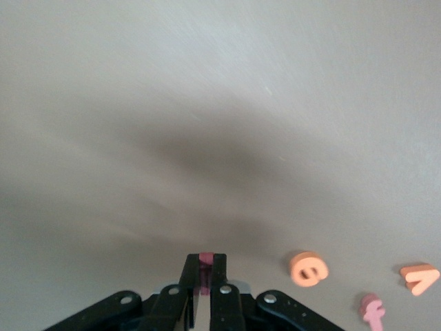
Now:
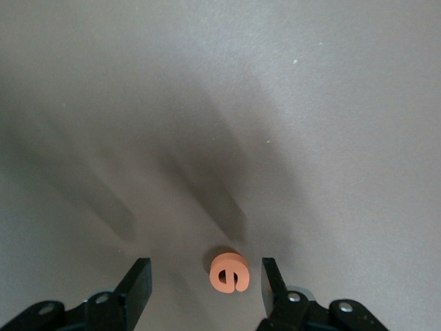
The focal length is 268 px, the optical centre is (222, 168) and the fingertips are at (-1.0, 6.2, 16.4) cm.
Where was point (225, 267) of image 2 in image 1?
[304, 266]
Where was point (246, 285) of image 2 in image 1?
[325, 272]
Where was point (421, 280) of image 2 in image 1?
out of view
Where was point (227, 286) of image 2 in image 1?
[309, 280]
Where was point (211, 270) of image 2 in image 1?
[292, 270]
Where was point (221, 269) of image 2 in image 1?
[300, 268]
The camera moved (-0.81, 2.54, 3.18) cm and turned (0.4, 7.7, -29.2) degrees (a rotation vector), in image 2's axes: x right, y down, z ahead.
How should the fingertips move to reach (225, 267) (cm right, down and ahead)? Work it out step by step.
Same point in image 1: (304, 266)
Lens distortion: small
With the camera's turn undone = (304, 266) rotated by (-0.4, -7.7, 29.2) degrees = (211, 285)
Parallax in y = 285 − 267 = 18 px
Pixels from centre = 285 − 168 = 117 px
Depth = (focal length × move down − pixels from centre × move ahead) / parallax = (268 × 2.54 − 117 × 3.18) / 18 = (680.72 − 372.06) / 18 = 308.66 / 18 = 17.1 cm
Right of the camera = (x − centre x) × depth / focal length = (225 − 222) × 17.1 / 268 = 0.2 cm
Down from the camera = (y − centre y) × depth / focal length = (267 − 168) × 17.1 / 268 = 6.3 cm
Offset = (right, down, depth) − fingertips = (0.2, 6.3, 17.1) − (-1.0, 6.2, 16.4) = (1.2, 0.1, 0.7) cm
If I closed now, would that point be between the fingertips? maybe
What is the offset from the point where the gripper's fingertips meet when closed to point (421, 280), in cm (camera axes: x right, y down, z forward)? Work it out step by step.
Same point in image 1: out of view, so can't triangulate
Estimated depth ≈ 17.5 cm
Right of the camera = (x − centre x) × depth / focal length = (421 − 222) × 17.5 / 268 = 13.0 cm
Down from the camera = (y − centre y) × depth / focal length = (280 − 168) × 17.5 / 268 = 7.3 cm
Offset = (right, down, depth) − fingertips = (13.0, 7.3, 17.5) − (-1.0, 6.2, 16.4) = (14.0, 1.1, 1.1) cm
If I closed now, would that point be between the fingertips? no
